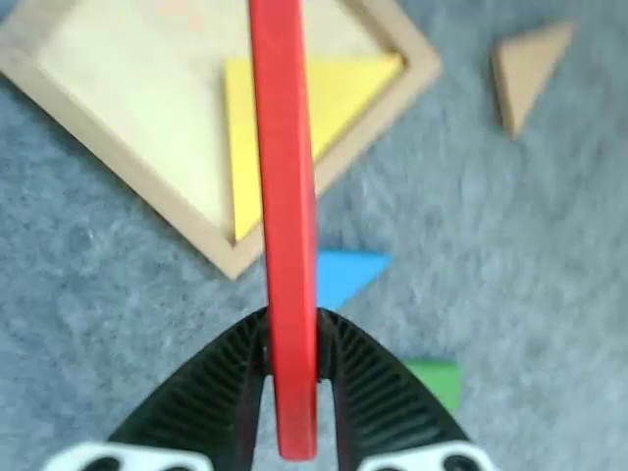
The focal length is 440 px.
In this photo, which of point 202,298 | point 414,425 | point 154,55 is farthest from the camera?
point 202,298

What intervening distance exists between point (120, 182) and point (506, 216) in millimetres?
167

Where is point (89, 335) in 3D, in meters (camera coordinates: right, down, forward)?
(-0.100, 0.042, 0.187)

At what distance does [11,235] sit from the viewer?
17.8cm

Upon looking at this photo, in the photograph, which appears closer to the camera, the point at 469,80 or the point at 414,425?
the point at 414,425

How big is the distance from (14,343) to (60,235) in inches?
1.99

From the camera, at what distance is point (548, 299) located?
21.1 centimetres

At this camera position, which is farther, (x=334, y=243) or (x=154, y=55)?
(x=334, y=243)

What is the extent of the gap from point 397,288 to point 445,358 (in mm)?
43

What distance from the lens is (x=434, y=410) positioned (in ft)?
0.287

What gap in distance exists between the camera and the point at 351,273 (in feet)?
0.618

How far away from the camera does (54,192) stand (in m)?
0.177

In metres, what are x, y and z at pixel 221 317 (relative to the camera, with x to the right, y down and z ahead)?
(-0.046, 0.036, 0.194)

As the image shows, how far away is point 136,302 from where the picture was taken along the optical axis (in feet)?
0.615

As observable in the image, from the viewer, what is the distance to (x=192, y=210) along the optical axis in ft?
0.584

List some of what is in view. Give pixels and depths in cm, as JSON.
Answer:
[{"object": "light blue triangle", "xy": [344, 274], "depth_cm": 18.8}, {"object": "brown triangle", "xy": [529, 66], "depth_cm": 18.1}]

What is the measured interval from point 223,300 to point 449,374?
108mm

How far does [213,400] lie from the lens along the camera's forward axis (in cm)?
8.8
